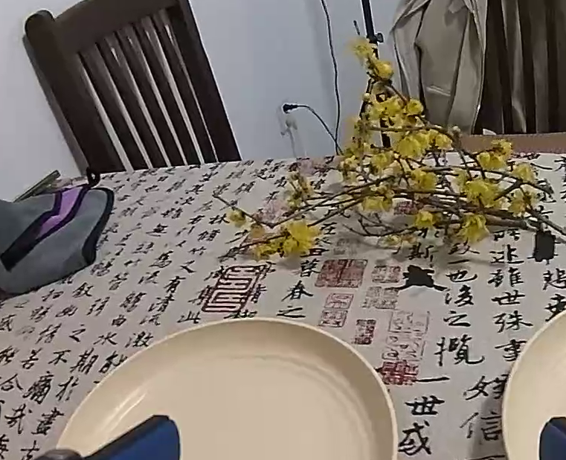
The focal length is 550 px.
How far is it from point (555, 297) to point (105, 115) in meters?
0.775

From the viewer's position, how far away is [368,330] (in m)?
0.369

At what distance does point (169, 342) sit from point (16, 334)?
0.204m

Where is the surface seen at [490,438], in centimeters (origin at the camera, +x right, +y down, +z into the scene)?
(11.2, 11.3, 27.3)

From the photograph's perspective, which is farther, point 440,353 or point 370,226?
point 370,226

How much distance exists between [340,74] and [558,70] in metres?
0.882

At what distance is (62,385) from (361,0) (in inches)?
58.04

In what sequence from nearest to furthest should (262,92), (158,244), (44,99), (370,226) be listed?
(370,226) < (158,244) < (44,99) < (262,92)

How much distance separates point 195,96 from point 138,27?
208 millimetres

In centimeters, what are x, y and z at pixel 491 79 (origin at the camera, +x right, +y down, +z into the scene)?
(42.7, -32.7, 108.1)

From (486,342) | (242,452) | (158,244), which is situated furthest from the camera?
(158,244)

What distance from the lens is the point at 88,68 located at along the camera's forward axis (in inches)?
33.92

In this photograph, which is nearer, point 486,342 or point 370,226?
point 486,342

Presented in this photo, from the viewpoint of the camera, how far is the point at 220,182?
24.55 inches

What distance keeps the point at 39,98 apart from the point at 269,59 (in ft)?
2.851

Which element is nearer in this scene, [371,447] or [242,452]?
[371,447]

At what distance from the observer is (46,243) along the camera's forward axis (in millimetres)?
565

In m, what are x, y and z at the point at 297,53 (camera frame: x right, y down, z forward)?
(0.036, -0.565, 1.718)

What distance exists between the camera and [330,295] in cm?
41.1

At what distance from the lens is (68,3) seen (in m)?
0.841

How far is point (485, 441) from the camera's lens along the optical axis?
0.271 meters

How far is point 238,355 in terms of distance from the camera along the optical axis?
362 millimetres

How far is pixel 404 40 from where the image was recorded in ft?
3.586
